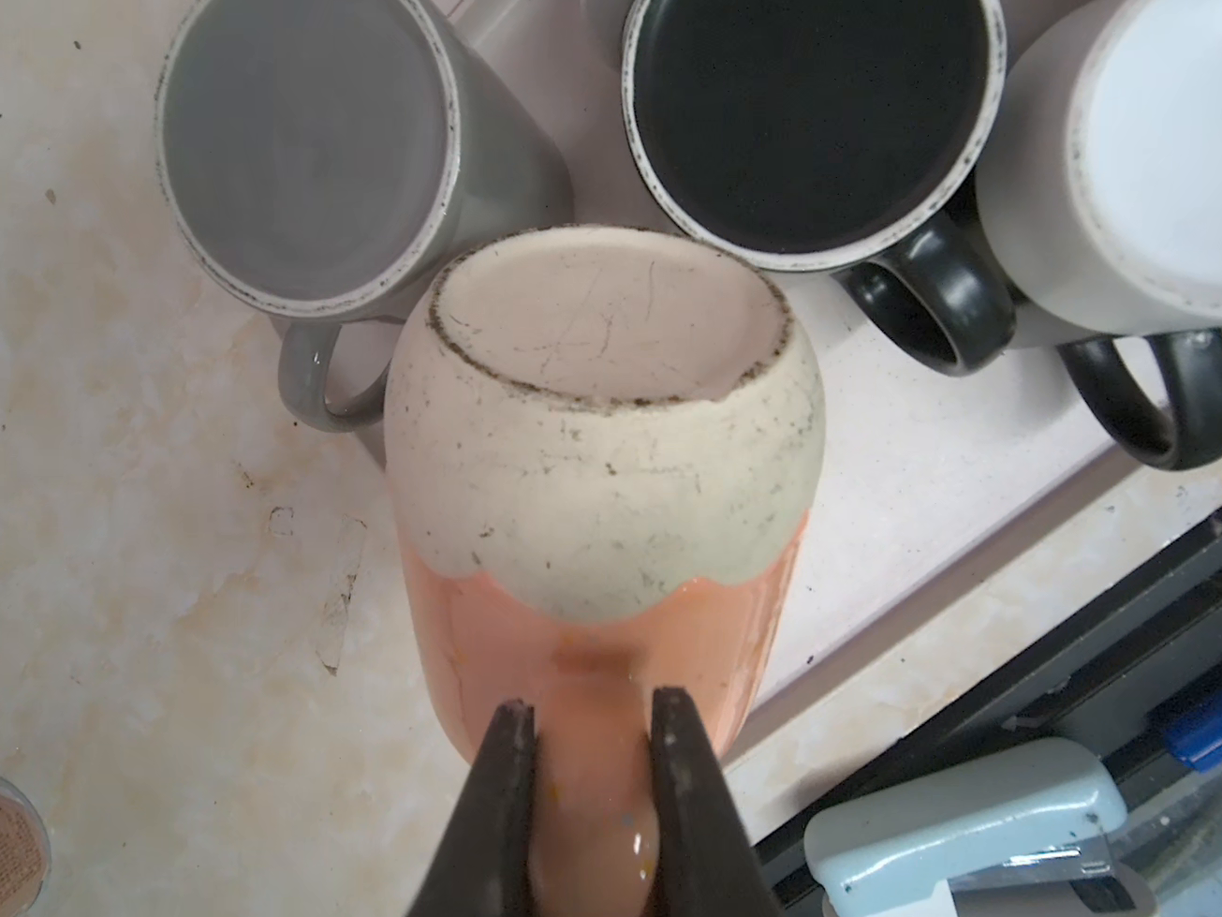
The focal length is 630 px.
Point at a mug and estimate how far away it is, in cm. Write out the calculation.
Pixel: (813, 37)
Endpoints: (626, 126), (995, 115)
Span in the image = √((995 - 626)² + (126 - 115)²) = 369 px
Real span ≈ 7.7 cm
Depth = focal length · real span / span in the image = 630 · 7.7 / 369 = 13.1 cm
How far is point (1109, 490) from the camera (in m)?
0.21
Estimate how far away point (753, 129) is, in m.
0.14
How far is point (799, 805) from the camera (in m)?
0.25
